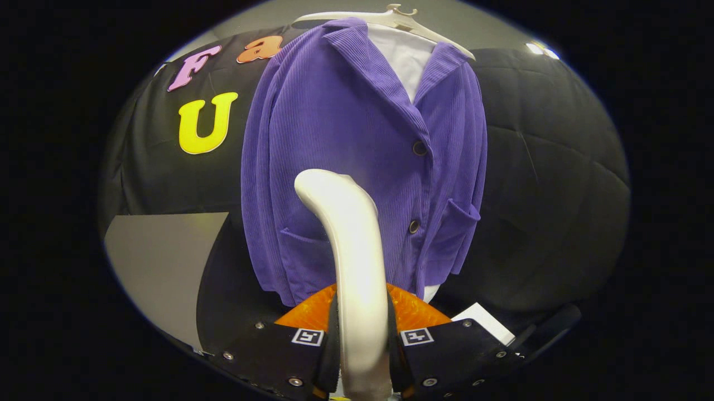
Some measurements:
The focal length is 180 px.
**Estimate the distance from the camera to the spot at 342,300.
1) 3.4 centimeters
2) 9.8 centimeters
3) 16.6 centimeters
4) 5.8 centimeters**
2

**Estimate the distance from the camera to the spot at 466,289.
1) 44.3 centimeters
2) 17.8 centimeters
3) 69.9 centimeters
4) 28.1 centimeters**
3

**Estimate the distance from the camera to the spot at 449,216.
1) 25.6 centimeters
2) 117.3 centimeters
3) 54.8 centimeters**
1

